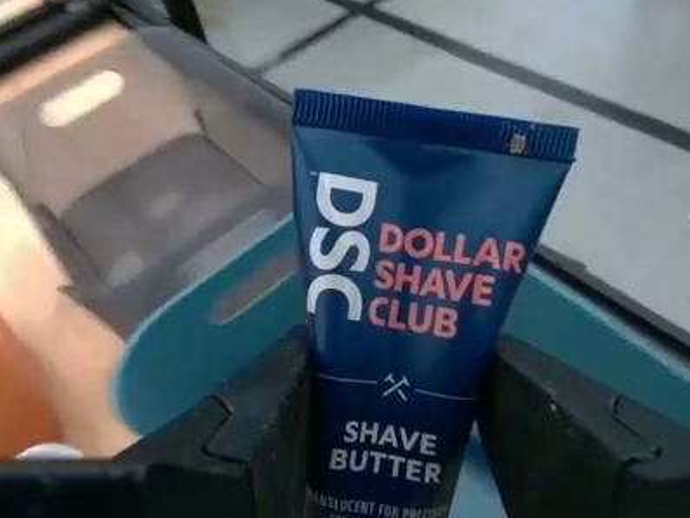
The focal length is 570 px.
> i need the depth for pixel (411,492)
approx. 0.094 meters
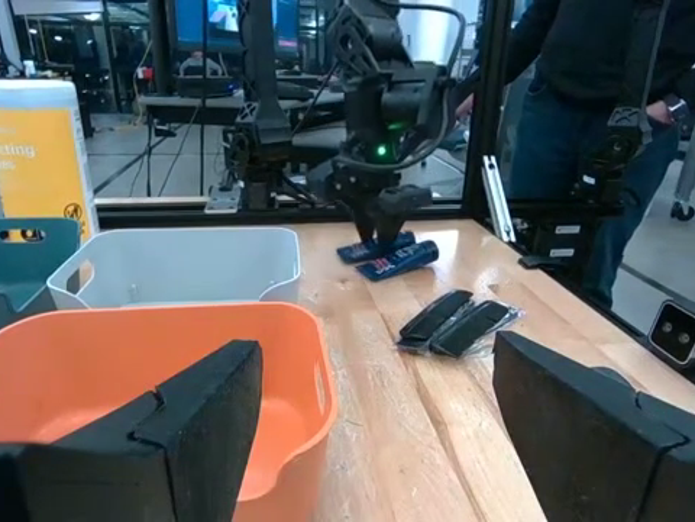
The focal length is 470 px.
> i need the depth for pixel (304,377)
approx. 0.320 meters
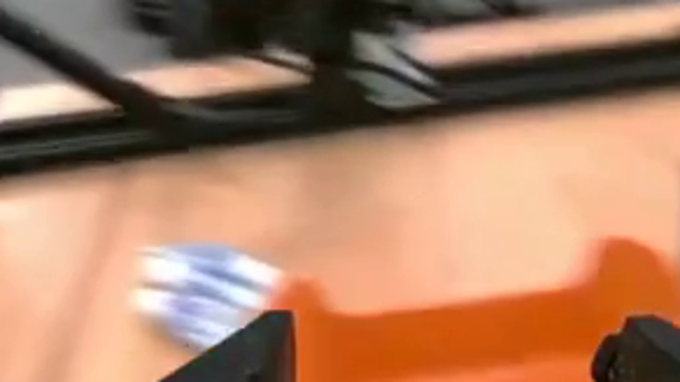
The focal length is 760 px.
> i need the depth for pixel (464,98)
approx. 0.754 meters
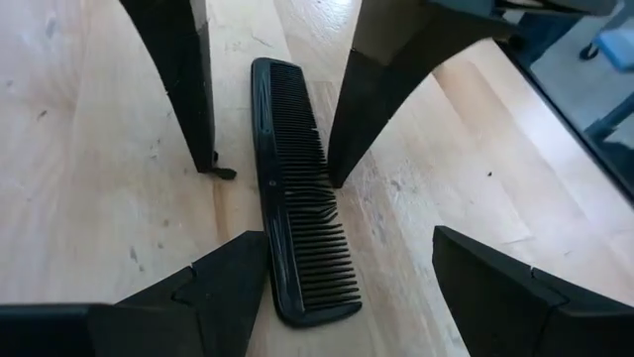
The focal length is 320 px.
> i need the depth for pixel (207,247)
approx. 0.104 meters
